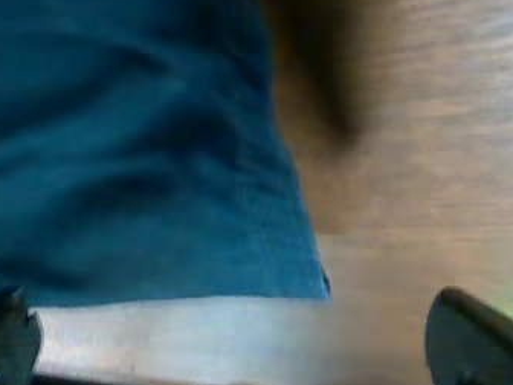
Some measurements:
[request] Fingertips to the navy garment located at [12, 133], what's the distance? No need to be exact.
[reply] about 8cm
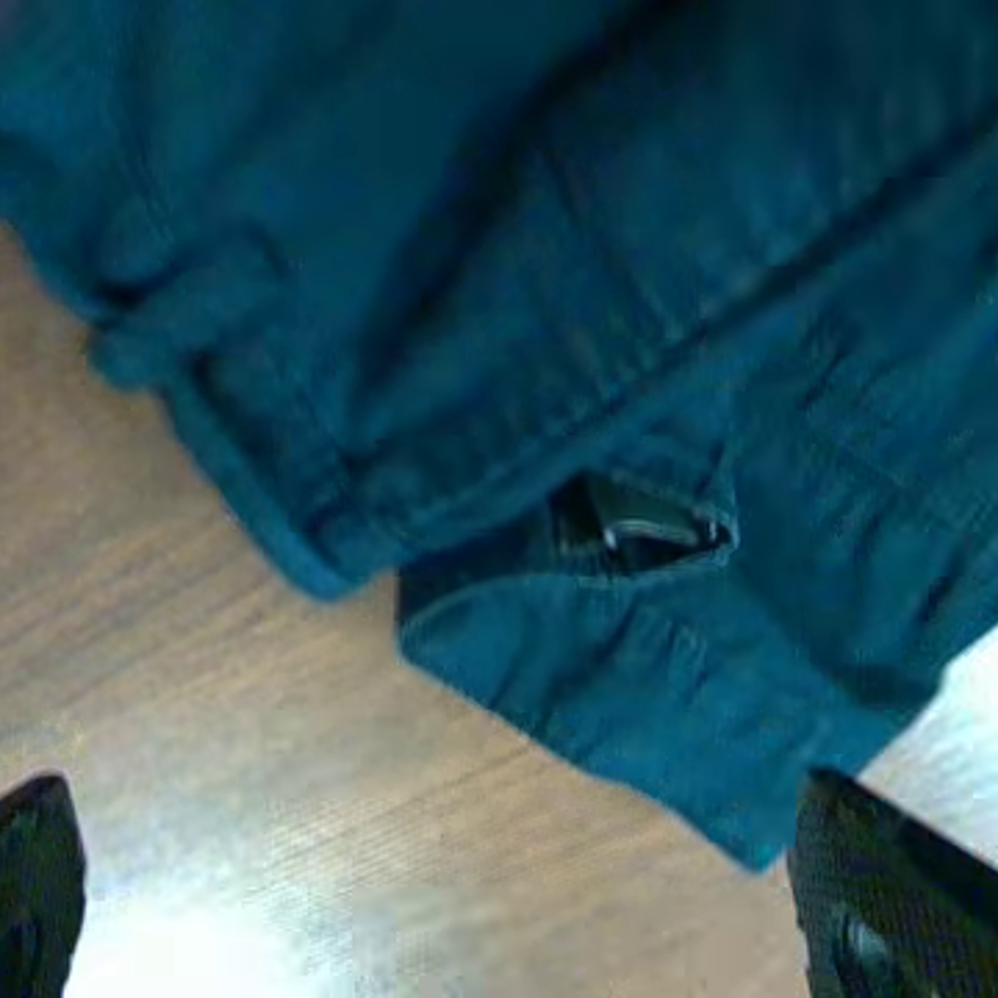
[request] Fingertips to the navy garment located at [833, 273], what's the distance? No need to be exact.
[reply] about 17cm
